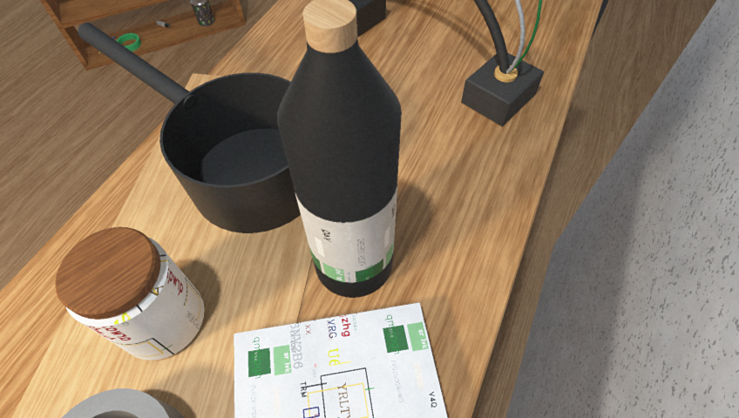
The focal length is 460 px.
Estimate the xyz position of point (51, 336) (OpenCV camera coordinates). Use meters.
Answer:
(-0.330, 0.132, 0.478)

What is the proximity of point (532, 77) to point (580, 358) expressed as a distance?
1.490 ft

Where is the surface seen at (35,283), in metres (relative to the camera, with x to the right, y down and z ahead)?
(-0.371, 0.083, 0.511)

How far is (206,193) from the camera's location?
18.69 inches

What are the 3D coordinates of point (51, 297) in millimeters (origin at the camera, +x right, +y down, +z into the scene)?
(-346, 96, 502)

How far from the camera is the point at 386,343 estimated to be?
44.4 centimetres

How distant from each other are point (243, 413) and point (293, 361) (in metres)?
0.06

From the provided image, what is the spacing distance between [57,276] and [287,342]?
20.2 centimetres

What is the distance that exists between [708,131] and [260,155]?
0.57 m

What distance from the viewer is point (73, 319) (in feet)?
1.59

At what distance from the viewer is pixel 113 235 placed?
39.5cm

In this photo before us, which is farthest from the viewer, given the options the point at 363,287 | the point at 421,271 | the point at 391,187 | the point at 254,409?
the point at 421,271

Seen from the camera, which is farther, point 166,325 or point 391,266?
point 391,266

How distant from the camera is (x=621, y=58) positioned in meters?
1.90

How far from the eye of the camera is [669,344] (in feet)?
1.55

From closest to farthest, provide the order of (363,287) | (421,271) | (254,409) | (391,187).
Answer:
(391,187) → (254,409) → (363,287) → (421,271)

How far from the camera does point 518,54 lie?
572 millimetres

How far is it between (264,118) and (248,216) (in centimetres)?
16.3

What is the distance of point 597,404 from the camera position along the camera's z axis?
60.4 cm

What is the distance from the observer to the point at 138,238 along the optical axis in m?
0.39

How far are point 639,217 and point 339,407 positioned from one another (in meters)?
0.57

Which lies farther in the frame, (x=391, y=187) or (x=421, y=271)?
(x=421, y=271)

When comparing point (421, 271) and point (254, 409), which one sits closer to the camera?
point (254, 409)
